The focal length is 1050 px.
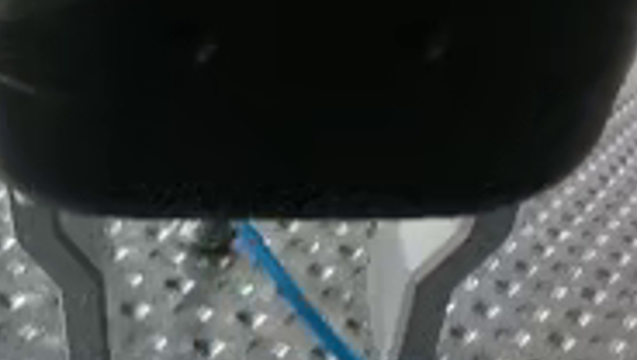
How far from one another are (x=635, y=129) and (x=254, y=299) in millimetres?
317

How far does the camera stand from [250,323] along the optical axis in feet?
0.795

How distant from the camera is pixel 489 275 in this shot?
0.308 metres

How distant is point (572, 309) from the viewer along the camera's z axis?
30.0 cm

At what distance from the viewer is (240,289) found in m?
0.256

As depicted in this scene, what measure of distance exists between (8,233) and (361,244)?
4.03 inches

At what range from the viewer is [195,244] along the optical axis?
273 millimetres

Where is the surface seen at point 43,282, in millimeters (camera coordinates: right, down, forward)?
(-62, 23, 232)

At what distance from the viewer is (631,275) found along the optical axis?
1.108 ft

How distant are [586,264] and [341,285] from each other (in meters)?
0.098

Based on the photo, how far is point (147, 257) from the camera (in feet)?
0.846

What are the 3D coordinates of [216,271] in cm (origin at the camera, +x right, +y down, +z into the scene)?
(-2.5, 2.3, 26.2)

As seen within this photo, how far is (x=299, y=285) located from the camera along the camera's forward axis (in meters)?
0.267

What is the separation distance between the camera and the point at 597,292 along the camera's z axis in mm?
317

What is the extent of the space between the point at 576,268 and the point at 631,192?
4.07 inches

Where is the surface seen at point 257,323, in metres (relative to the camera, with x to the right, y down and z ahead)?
(-0.014, 0.033, 0.242)

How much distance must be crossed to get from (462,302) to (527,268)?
44mm
